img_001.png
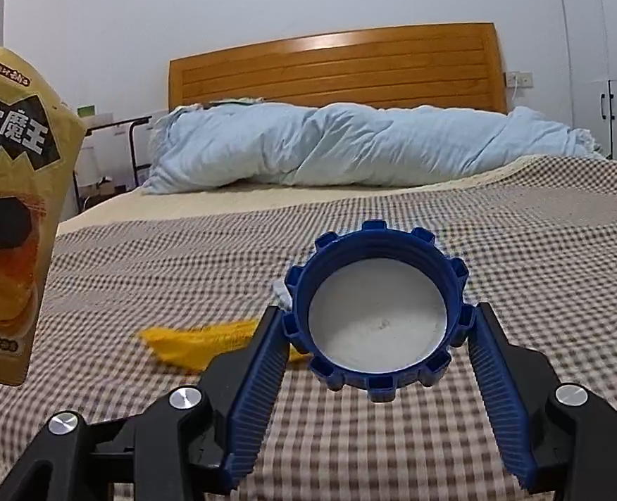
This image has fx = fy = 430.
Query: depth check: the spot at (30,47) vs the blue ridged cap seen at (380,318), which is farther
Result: The spot at (30,47)
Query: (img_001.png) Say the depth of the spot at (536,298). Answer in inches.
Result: 17.0 inches
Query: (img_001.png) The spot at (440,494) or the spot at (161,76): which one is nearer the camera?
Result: The spot at (440,494)
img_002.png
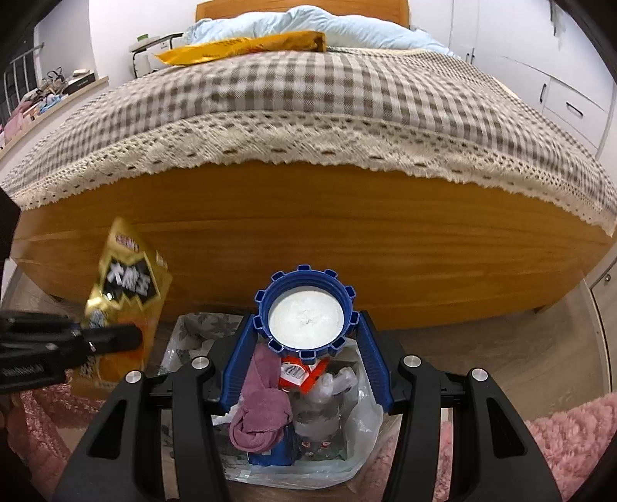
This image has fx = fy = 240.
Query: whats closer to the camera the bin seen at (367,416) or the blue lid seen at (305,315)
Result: The blue lid
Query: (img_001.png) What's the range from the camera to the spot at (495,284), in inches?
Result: 19.1 inches
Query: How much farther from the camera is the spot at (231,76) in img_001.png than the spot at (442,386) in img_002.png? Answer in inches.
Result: 80.1 inches
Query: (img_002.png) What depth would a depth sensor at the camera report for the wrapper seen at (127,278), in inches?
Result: 5.0 inches
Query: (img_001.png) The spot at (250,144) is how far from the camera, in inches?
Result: 51.7 inches
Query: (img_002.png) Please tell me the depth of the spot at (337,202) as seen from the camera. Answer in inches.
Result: 7.0 inches
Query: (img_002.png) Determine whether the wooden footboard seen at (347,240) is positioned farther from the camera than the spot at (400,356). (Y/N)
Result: Y
